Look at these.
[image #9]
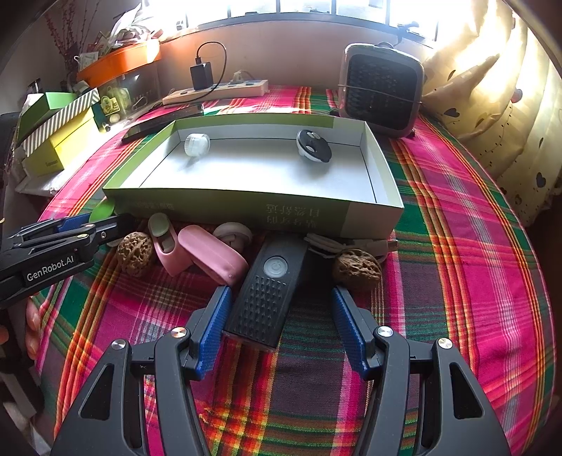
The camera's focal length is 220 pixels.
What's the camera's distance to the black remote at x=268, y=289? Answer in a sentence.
The distance from the camera to the black remote at x=268, y=289 is 10.7cm.
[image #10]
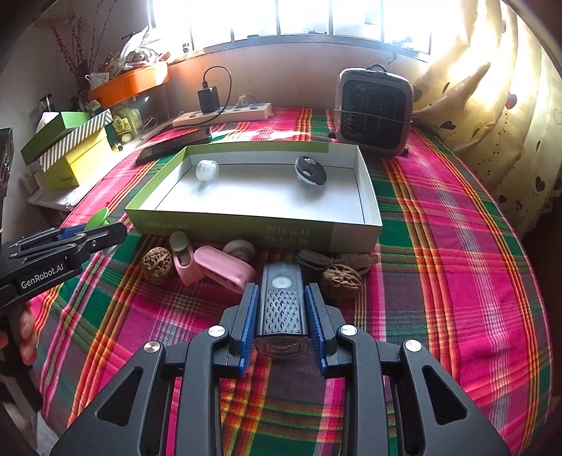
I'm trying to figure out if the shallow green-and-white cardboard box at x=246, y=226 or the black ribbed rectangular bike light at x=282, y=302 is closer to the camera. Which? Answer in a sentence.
For the shallow green-and-white cardboard box at x=246, y=226 versus the black ribbed rectangular bike light at x=282, y=302, closer to the camera is the black ribbed rectangular bike light.
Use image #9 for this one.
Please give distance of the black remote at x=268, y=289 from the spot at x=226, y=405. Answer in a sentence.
Going straight from the black remote at x=268, y=289 to the spot at x=226, y=405 covers 7.0cm.
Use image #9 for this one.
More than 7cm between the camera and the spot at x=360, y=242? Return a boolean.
True
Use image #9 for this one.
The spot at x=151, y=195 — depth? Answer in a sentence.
The spot at x=151, y=195 appears at a camera distance of 14.1cm.
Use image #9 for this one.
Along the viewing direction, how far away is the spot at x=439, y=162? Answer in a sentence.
In camera coordinates, the spot at x=439, y=162 has a depth of 23.1cm.
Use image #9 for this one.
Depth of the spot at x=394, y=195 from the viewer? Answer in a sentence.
The spot at x=394, y=195 is at a depth of 13.1cm.
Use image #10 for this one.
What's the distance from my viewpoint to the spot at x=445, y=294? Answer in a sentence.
As far as I can tell, the spot at x=445, y=294 is 14.0cm from the camera.
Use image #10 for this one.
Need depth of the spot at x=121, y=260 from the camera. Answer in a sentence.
The range from the camera to the spot at x=121, y=260 is 18.7cm.
